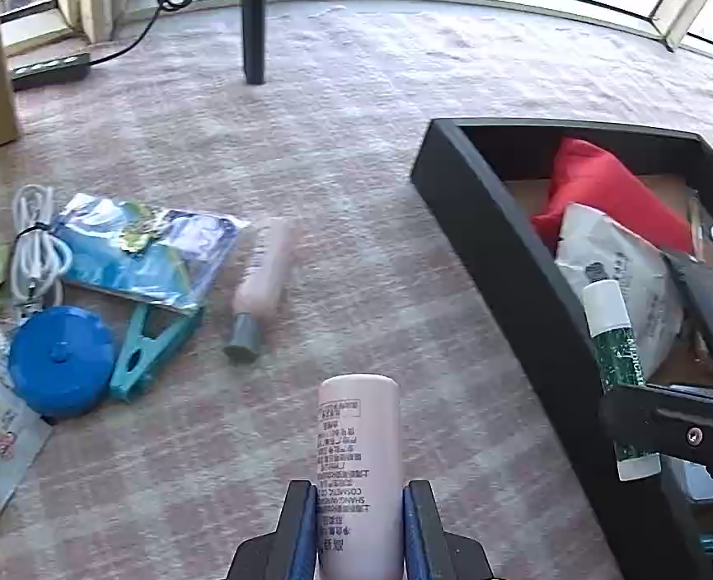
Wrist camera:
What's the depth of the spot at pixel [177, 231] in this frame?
227 millimeters.

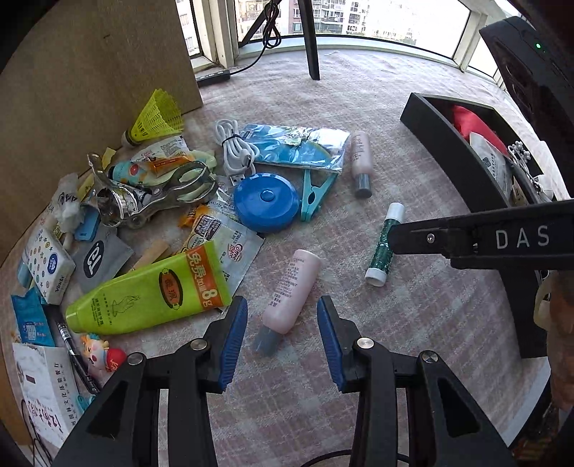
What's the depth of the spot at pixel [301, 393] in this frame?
123 millimeters.

